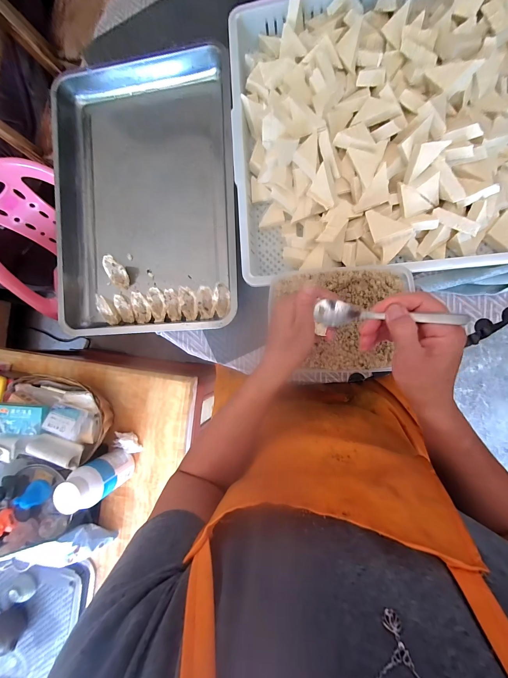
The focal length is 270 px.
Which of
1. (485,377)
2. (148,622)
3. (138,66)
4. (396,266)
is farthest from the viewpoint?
(485,377)

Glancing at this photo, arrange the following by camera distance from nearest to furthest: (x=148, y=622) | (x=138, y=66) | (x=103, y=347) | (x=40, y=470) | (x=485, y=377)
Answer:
1. (x=148, y=622)
2. (x=138, y=66)
3. (x=40, y=470)
4. (x=485, y=377)
5. (x=103, y=347)

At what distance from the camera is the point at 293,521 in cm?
22.5

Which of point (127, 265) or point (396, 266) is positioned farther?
point (127, 265)

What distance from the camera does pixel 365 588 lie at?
7.21 inches

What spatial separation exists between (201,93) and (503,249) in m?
0.596

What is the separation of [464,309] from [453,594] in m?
0.397

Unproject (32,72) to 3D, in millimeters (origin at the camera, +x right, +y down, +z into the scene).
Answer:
(-875, -1053, 1055)

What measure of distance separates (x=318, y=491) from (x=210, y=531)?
9.3 centimetres

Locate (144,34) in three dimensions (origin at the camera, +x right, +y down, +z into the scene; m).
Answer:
(-0.236, -0.656, 0.576)

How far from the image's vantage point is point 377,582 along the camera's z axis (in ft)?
0.608

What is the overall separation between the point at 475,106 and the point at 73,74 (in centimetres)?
71.0

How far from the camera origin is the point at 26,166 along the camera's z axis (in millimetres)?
856

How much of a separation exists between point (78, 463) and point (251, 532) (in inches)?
20.80

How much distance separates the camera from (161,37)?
589mm

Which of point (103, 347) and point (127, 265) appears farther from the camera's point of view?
point (103, 347)

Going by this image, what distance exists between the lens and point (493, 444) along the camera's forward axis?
102.8cm

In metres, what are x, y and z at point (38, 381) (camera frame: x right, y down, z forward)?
(-0.514, 0.102, 0.636)

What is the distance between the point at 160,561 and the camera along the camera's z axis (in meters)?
0.221

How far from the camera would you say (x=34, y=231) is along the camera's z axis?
980mm

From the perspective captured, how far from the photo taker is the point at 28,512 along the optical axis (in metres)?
0.549

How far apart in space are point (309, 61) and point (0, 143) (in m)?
1.232

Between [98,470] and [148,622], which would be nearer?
[148,622]
